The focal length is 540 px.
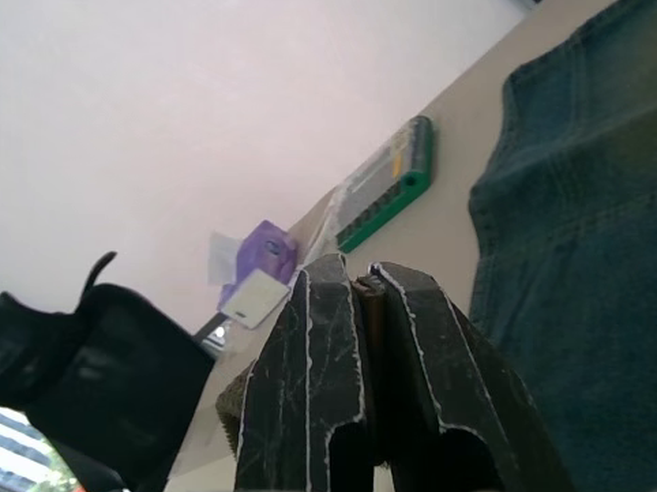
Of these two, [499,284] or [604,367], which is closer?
[604,367]

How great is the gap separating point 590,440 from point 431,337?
199 mm

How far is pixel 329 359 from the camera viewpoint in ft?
0.213

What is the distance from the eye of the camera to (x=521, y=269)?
0.329 metres

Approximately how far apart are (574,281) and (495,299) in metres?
0.060

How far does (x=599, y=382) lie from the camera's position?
0.239 m

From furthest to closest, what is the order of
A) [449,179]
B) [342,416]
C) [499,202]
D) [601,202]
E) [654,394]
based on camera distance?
1. [449,179]
2. [499,202]
3. [601,202]
4. [654,394]
5. [342,416]

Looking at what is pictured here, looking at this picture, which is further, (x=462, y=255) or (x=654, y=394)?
(x=462, y=255)

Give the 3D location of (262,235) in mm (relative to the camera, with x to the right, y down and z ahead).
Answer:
(-92, -16, 752)

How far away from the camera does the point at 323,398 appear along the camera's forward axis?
0.198 ft

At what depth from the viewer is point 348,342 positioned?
6.7 centimetres

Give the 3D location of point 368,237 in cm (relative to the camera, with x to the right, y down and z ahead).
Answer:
(4.4, -0.9, 58.1)

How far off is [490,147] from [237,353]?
0.455 meters

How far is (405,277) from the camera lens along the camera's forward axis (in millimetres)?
83

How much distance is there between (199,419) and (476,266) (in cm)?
50.0

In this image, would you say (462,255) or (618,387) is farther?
(462,255)

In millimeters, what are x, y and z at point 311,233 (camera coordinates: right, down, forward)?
(-23, -18, 763)

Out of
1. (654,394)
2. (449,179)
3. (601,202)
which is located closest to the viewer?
(654,394)

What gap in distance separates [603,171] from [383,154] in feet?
1.109

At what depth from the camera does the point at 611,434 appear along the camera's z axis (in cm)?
22.1

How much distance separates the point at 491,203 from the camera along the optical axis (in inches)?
15.35

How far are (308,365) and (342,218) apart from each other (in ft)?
1.861

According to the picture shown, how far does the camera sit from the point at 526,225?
1.133 feet
